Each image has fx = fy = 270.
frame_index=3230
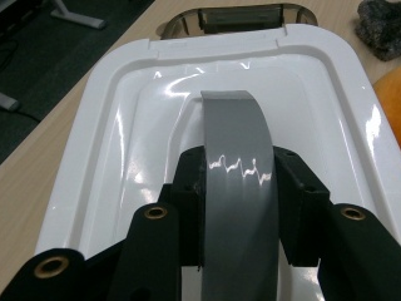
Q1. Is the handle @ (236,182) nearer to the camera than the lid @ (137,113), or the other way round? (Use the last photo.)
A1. the handle

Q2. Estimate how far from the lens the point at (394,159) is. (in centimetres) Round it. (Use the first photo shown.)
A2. 15 centimetres

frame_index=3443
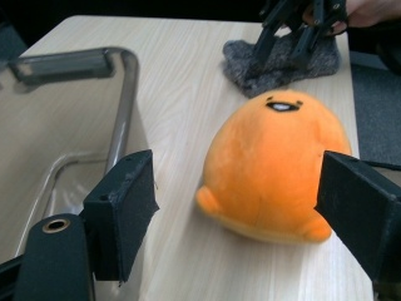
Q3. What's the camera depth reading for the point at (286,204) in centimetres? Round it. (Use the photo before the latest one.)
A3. 8 centimetres

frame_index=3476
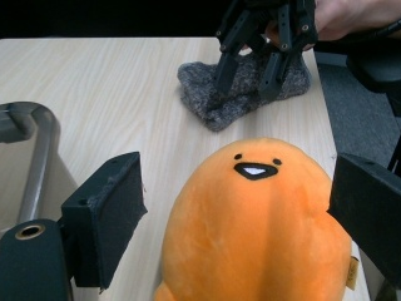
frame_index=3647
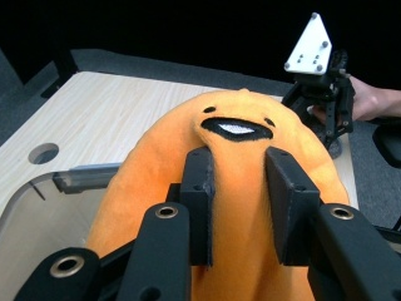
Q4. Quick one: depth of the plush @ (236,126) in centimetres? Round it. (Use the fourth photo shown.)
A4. 12 centimetres

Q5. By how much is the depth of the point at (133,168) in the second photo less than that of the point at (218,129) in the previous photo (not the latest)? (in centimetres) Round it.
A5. 24 centimetres

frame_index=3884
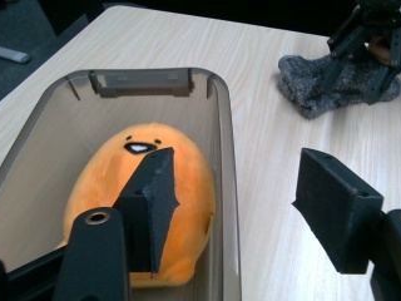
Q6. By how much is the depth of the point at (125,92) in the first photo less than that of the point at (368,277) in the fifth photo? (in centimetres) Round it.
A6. 4 centimetres

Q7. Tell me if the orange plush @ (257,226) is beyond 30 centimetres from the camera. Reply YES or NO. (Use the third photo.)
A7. NO

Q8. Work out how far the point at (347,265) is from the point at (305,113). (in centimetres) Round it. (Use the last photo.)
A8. 33 centimetres

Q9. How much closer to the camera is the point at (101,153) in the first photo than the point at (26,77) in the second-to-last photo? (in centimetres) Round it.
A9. 133 centimetres

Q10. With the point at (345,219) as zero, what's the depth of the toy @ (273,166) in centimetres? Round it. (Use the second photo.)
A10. 11 centimetres

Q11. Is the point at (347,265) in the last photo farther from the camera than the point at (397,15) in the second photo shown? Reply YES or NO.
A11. NO

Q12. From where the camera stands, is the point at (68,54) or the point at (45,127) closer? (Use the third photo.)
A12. the point at (45,127)

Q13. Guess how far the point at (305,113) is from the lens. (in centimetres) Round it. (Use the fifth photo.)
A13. 38 centimetres

